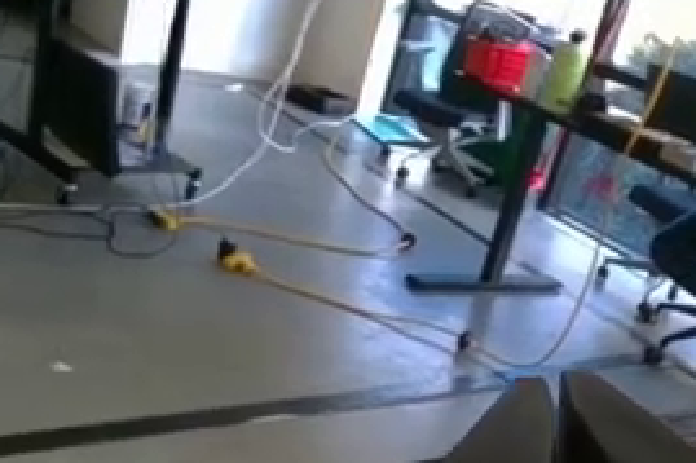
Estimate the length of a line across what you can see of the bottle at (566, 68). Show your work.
Real span: about 24.8 cm
Edges: (552, 110), (580, 32)
Span in pixels = sqrt((580 - 552)^2 + (110 - 32)^2) = 83 px
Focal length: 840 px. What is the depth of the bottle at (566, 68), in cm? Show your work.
Distance = focal length * real span / span in pixels = 840 * 24.8 / 83 = 251.0 cm
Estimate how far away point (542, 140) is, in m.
2.84
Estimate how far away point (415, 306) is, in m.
2.85
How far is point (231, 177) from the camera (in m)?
3.58
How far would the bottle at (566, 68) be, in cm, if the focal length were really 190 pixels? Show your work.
Distance = focal length * real span / span in pixels = 190 * 24.8 / 83 = 56.8 cm
